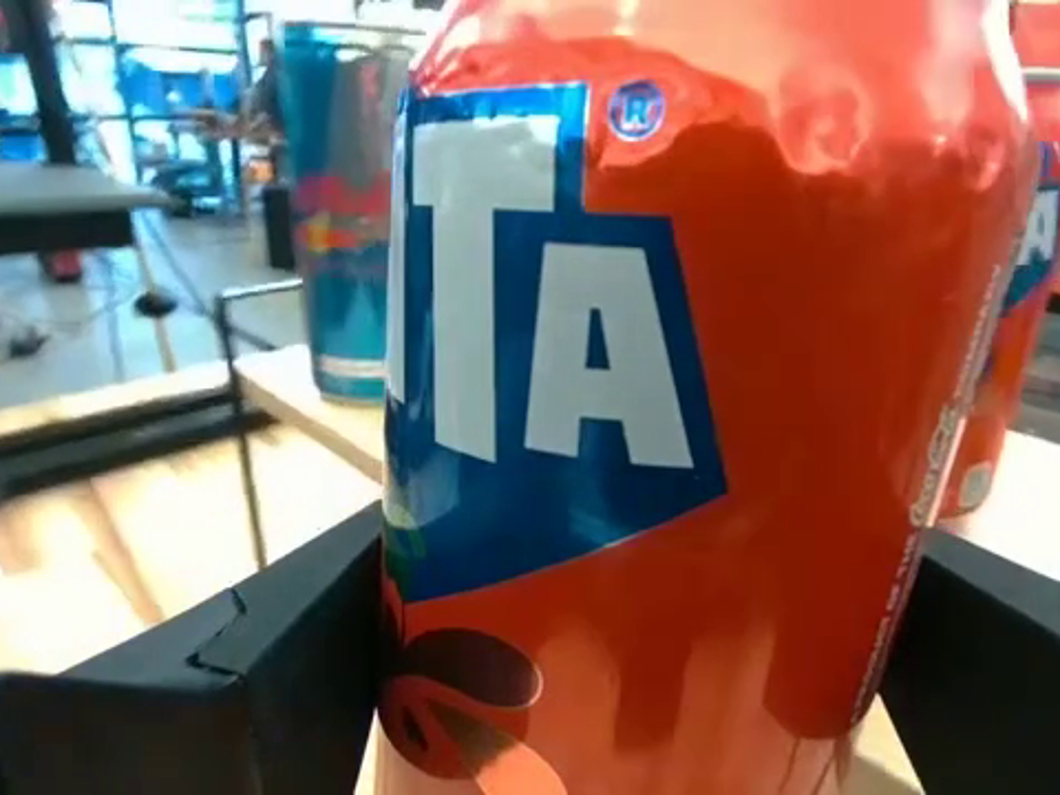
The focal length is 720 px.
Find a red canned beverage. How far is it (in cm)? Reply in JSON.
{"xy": [712, 191], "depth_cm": 5.3}
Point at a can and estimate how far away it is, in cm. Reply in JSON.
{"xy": [1056, 107], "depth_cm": 17.5}
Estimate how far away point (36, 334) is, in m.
3.164
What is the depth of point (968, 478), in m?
0.204
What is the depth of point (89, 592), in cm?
39.4
